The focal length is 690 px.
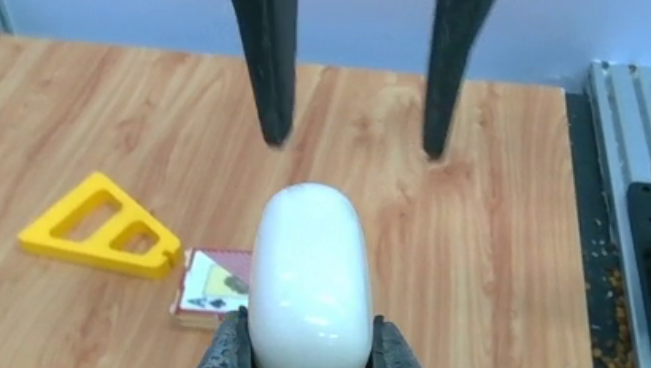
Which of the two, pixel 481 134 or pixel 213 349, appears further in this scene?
pixel 481 134

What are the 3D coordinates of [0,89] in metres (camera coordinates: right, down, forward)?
(-0.349, -0.100, 0.746)

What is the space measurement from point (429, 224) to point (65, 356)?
312 mm

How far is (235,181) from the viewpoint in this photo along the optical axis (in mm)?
635

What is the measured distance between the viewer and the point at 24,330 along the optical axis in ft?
1.666

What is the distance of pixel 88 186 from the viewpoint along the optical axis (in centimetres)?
60.6

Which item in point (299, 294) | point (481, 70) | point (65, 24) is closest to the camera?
point (299, 294)

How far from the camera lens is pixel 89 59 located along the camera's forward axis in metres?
0.791

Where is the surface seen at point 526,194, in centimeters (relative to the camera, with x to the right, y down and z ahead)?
(18.1, 1.0, 62.3)

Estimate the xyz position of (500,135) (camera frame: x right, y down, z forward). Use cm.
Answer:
(17.4, -4.7, 68.8)

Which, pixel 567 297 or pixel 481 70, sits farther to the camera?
pixel 481 70

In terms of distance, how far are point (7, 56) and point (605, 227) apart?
66.5cm

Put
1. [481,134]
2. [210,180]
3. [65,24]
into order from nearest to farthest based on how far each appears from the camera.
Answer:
[210,180]
[481,134]
[65,24]

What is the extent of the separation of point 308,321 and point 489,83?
67.9 centimetres

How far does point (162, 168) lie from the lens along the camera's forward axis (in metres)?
0.647

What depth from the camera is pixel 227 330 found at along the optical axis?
13.3 centimetres

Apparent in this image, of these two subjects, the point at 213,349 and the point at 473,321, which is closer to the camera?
the point at 213,349

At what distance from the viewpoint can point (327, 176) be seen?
640 millimetres

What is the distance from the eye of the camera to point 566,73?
805mm

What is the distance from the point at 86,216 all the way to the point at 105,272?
0.222 feet

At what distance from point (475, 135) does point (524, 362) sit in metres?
0.267

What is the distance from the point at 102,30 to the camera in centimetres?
87.3

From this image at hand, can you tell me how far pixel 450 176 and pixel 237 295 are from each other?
0.242 metres
